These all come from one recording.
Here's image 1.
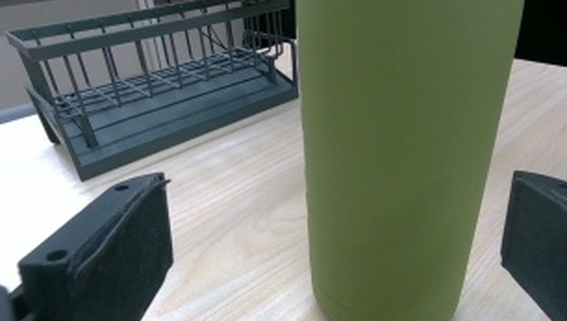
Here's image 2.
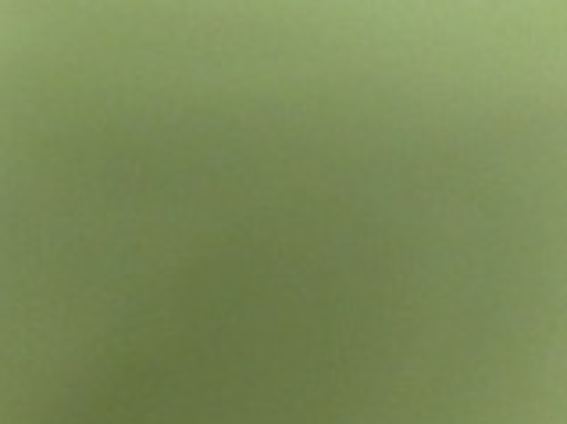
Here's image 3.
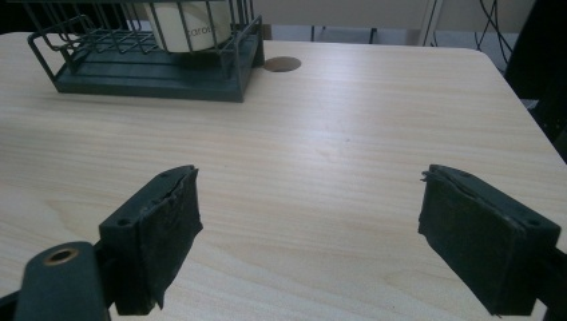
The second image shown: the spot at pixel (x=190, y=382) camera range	61 mm
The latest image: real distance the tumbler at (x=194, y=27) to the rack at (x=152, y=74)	83 mm
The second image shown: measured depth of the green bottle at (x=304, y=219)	58 mm
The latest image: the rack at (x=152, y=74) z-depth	317 mm
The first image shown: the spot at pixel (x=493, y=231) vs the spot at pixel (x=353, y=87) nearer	the spot at pixel (x=353, y=87)
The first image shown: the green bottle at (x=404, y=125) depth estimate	114 mm
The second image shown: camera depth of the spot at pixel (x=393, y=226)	59 mm
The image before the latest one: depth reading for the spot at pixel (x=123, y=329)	60 mm
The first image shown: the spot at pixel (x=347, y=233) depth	142 mm
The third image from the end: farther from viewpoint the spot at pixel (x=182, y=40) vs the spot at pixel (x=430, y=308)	the spot at pixel (x=182, y=40)
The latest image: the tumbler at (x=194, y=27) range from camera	267 mm
